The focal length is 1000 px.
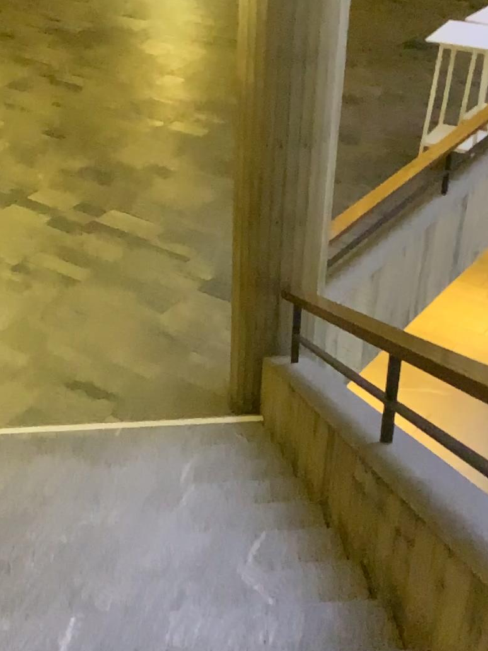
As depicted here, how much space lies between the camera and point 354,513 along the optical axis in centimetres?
362

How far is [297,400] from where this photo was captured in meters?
4.55

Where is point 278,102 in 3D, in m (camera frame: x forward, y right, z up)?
(4.92, 0.17, 1.08)

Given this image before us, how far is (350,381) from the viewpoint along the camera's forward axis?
4256 millimetres

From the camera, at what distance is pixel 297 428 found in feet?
14.9

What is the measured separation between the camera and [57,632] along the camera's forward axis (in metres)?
3.04

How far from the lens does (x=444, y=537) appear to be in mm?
2660

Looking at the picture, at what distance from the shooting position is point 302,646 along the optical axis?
295cm

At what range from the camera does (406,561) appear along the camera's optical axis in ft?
9.69

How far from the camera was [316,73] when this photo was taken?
4.86 metres
